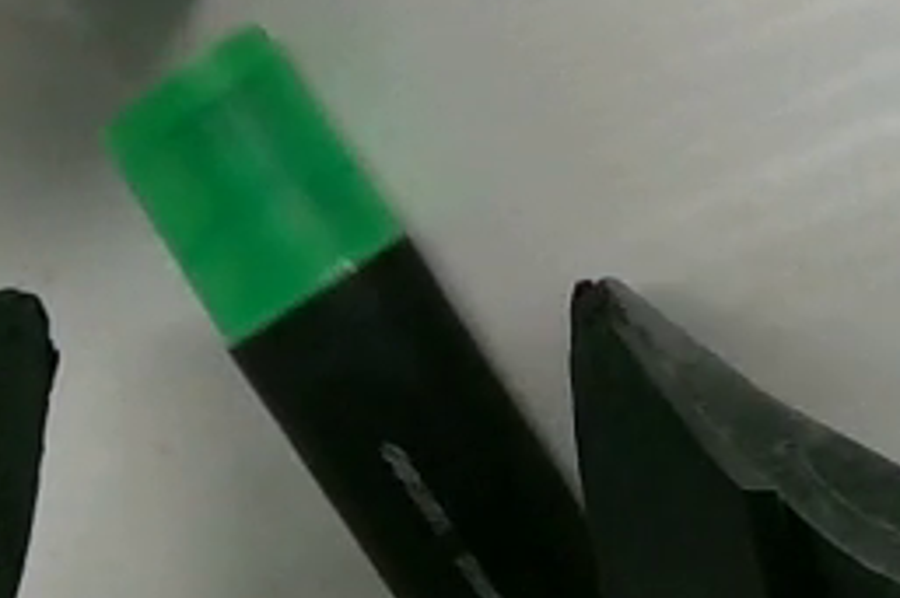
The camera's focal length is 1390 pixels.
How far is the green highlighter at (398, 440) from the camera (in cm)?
17.5
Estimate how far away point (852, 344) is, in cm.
16.0
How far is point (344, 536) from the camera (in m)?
0.18
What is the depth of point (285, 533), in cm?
18.6
